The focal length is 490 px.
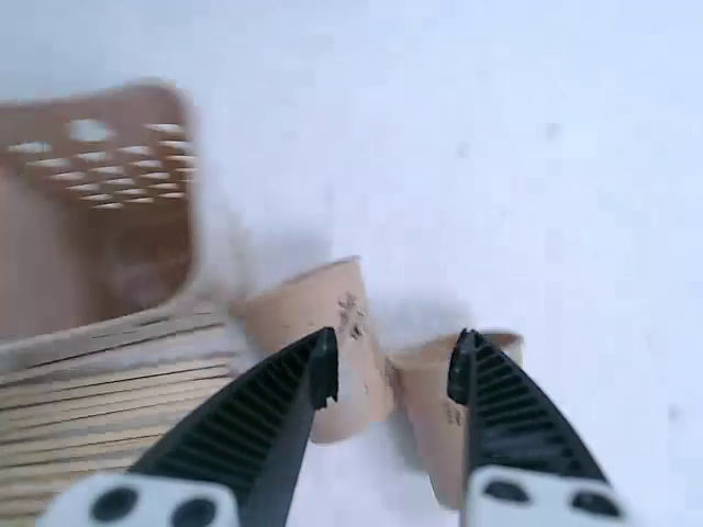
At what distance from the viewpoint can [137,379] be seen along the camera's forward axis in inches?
11.33

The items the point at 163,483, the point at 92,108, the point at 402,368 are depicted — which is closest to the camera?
the point at 163,483

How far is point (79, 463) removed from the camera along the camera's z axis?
283 millimetres

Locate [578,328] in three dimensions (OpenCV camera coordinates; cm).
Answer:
(14.0, 4.2, 32.3)

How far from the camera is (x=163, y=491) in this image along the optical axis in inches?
2.93

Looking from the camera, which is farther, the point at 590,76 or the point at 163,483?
the point at 590,76

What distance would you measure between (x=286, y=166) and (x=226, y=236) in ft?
0.189

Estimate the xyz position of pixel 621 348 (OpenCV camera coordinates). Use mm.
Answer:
(168, 55, 325)

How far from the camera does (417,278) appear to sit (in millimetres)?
315

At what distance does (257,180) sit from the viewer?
0.310 meters

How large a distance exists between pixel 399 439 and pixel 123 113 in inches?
9.13

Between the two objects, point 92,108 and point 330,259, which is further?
point 330,259

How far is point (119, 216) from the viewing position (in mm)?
283

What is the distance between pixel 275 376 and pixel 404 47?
0.280 meters

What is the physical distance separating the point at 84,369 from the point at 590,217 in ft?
1.079

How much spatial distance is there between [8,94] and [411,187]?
252mm

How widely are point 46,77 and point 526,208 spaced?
31.1 centimetres

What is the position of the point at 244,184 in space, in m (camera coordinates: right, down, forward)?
(-0.074, -0.049, 0.308)

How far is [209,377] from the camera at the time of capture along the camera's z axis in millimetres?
294

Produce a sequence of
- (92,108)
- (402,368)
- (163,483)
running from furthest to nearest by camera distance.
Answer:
(402,368)
(92,108)
(163,483)

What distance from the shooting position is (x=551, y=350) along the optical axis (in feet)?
1.047

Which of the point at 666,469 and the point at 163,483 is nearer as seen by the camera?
the point at 163,483

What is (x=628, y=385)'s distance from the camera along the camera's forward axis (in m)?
0.323
